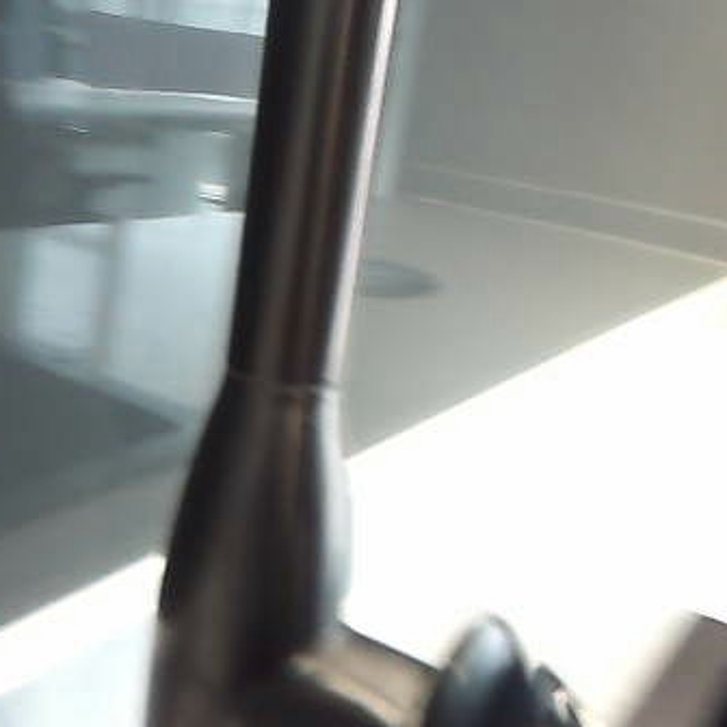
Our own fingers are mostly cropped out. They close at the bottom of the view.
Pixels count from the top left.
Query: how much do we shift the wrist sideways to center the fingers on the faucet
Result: right by 0.7 cm
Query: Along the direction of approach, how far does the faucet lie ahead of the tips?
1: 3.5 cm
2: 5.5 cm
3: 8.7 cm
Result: 2: 5.5 cm
